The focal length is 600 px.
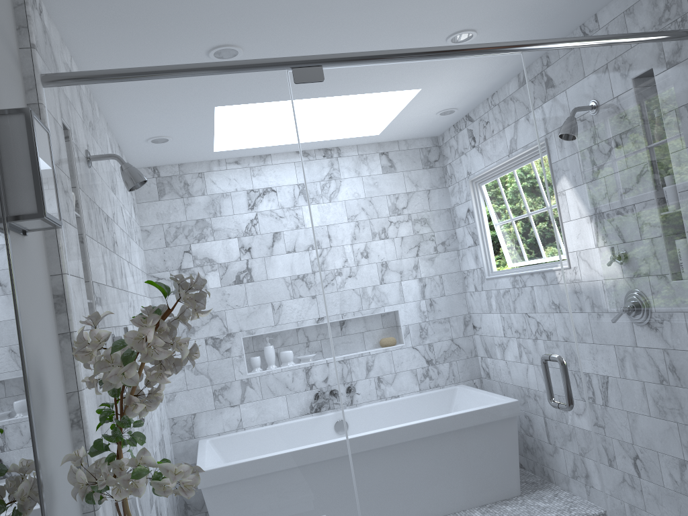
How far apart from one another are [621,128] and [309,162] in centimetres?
330

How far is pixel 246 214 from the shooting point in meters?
6.67

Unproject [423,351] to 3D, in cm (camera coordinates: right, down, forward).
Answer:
(78, 92, 587)

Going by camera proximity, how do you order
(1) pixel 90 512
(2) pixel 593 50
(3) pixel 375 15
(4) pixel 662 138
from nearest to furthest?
1. (1) pixel 90 512
2. (3) pixel 375 15
3. (4) pixel 662 138
4. (2) pixel 593 50

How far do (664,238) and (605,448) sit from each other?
1.81 meters

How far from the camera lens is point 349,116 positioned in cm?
703

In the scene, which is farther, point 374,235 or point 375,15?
point 374,235

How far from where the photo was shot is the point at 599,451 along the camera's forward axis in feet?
14.9

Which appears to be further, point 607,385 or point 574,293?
point 574,293

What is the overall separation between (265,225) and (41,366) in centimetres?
520

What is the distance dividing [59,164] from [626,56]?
213 inches

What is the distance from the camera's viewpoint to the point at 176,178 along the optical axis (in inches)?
271

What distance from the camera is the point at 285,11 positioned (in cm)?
221

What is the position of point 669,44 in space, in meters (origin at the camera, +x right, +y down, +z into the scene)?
(3.13, -2.06, 5.73)

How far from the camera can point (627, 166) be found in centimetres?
540

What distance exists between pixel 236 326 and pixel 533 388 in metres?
2.91

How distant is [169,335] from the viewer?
1.31 meters

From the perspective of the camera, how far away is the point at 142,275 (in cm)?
614

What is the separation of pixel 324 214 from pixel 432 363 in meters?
2.03

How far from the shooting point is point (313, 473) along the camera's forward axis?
466cm

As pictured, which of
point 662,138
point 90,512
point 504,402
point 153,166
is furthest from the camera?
point 153,166

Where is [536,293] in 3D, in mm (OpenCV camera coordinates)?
(1753, 327, 5426)
